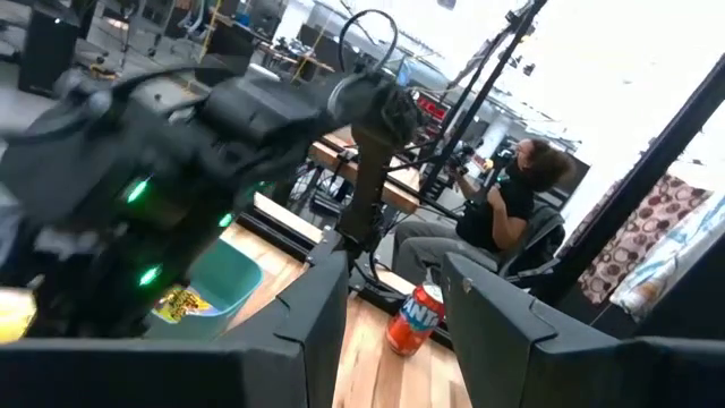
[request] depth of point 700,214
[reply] approximately 97.5 inches
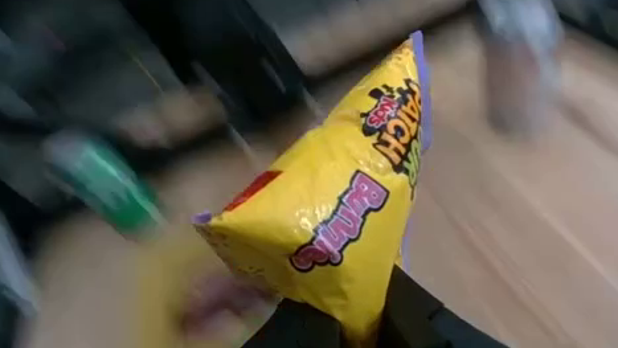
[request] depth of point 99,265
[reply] approximately 20.0 inches
